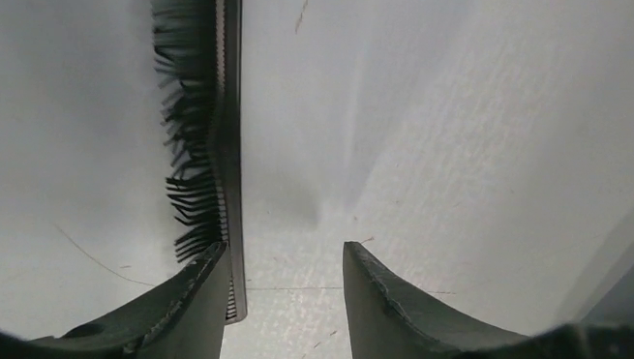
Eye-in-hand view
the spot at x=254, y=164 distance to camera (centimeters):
14.0
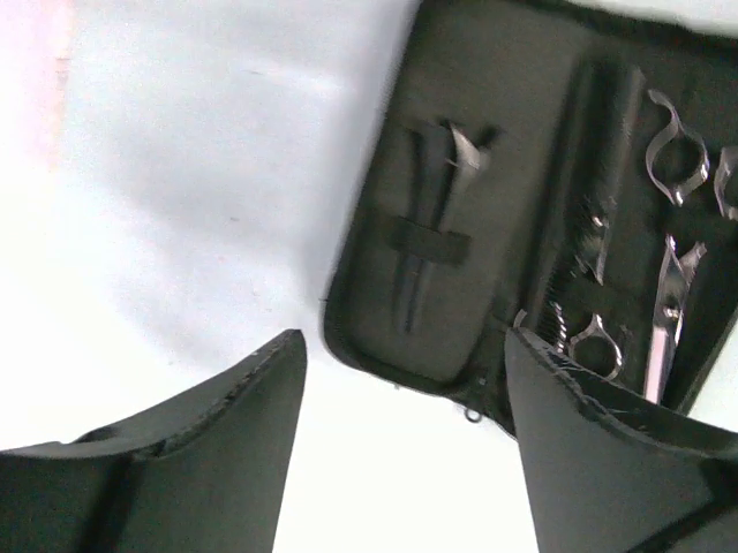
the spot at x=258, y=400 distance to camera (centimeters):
10.5
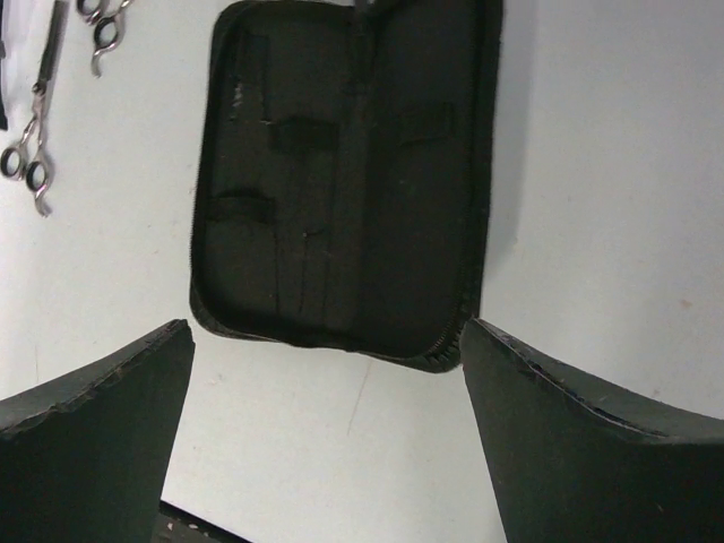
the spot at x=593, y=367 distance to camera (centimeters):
27.5
